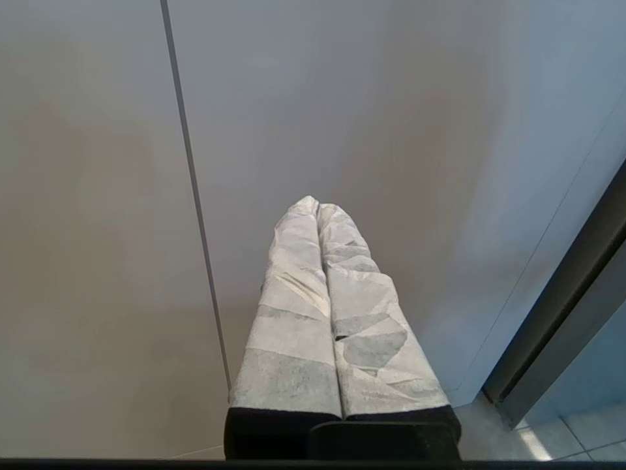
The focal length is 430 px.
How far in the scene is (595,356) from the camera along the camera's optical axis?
74.1 centimetres

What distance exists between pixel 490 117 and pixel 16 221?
0.460 metres

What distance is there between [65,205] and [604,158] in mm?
598

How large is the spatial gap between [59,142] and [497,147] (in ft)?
1.395

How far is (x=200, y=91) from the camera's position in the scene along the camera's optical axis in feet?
1.094

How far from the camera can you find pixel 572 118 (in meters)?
0.476

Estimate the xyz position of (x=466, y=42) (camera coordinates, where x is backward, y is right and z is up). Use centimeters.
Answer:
(-37.7, 13.1, 16.6)

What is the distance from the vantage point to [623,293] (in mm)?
623

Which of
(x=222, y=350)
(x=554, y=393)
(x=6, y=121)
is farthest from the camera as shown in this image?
(x=554, y=393)

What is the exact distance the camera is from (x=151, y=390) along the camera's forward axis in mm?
594

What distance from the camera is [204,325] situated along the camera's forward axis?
0.528 metres

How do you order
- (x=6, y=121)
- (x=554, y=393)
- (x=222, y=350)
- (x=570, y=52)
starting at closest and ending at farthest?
1. (x=6, y=121)
2. (x=570, y=52)
3. (x=222, y=350)
4. (x=554, y=393)

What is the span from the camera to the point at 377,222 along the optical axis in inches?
19.39

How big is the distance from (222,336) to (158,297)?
11.7cm

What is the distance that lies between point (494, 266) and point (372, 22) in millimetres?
411

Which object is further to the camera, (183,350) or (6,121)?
(183,350)

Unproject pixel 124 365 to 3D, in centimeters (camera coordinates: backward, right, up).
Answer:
(-53.6, -24.9, -17.2)

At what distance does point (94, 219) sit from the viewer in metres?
0.379

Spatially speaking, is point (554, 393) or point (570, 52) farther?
point (554, 393)

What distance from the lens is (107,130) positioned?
0.330m

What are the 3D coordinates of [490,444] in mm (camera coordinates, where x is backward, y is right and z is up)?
(-914, 371, -442)

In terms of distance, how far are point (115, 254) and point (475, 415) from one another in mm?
860

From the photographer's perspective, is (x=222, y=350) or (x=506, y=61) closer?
(x=506, y=61)
